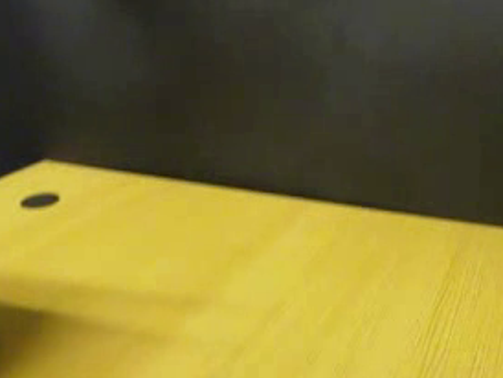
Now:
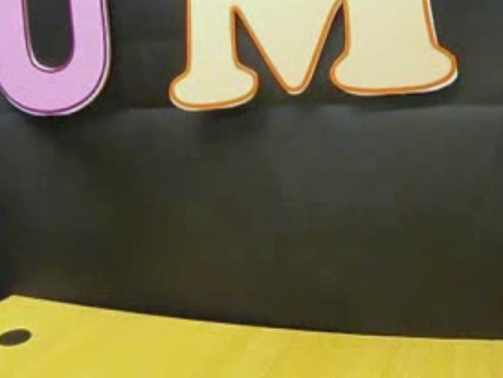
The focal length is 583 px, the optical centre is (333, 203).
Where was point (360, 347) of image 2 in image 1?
[430, 231]
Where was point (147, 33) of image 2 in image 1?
out of view
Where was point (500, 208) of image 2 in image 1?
out of view
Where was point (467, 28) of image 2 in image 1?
out of view
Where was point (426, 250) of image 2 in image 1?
out of view
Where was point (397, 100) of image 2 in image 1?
out of view
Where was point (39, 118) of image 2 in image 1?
out of view
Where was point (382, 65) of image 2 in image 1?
out of view
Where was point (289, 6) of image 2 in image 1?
out of view
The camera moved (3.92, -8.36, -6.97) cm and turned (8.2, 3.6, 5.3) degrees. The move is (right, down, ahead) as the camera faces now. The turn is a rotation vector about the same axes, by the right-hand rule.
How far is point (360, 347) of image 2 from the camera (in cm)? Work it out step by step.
In image 1: (430, 231)
Lens distortion: too large to triangulate
Depth ≈ 69.4 cm
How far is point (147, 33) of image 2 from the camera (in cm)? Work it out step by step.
In image 1: out of view, so can't triangulate
Depth ≈ 72.5 cm
